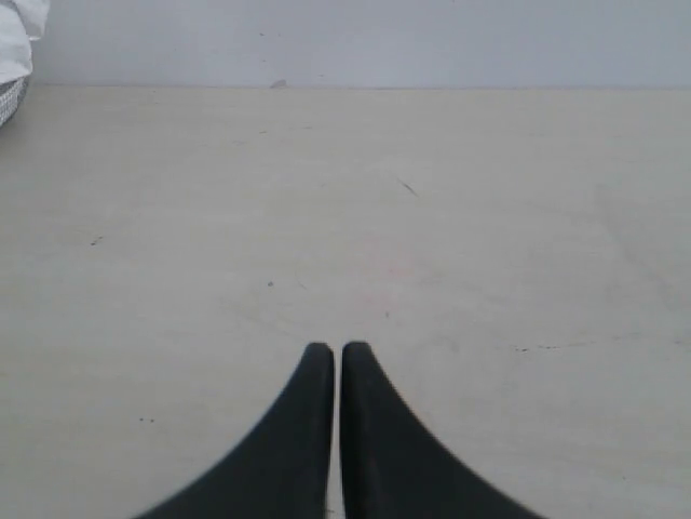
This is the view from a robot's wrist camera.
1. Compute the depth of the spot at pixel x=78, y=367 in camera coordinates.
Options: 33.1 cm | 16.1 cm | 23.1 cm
33.1 cm
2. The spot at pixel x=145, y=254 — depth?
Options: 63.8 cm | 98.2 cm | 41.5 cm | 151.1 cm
41.5 cm
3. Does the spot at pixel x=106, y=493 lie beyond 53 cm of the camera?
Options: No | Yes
No
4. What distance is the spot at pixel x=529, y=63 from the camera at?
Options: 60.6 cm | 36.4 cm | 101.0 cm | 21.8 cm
60.6 cm
